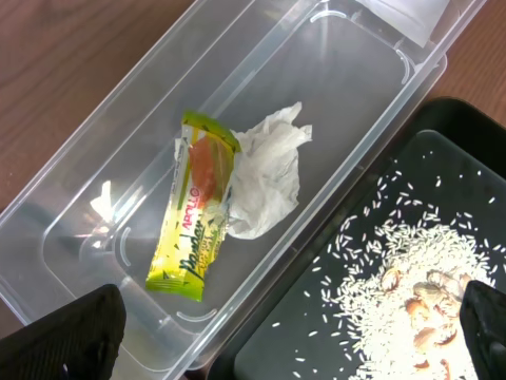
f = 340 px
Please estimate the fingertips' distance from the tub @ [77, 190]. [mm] ~186 mm
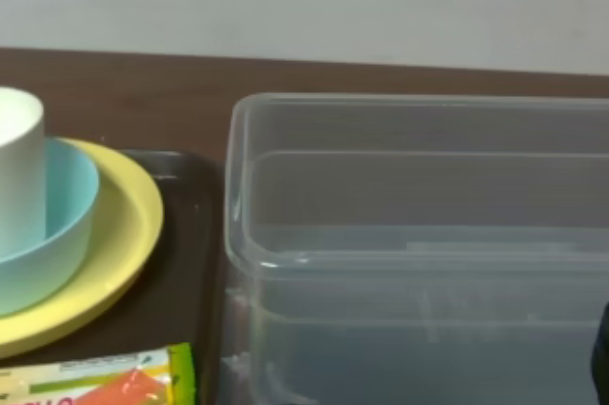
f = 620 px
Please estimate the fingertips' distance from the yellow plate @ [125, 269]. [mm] ~245 mm
